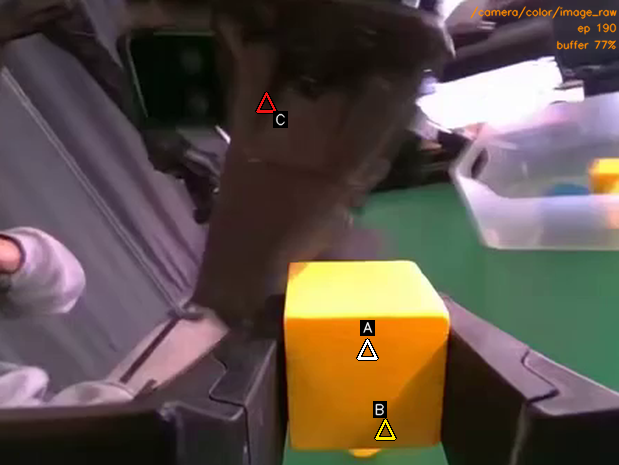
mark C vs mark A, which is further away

Mark C

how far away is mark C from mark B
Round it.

About 8 centimetres

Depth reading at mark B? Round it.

About 9 centimetres

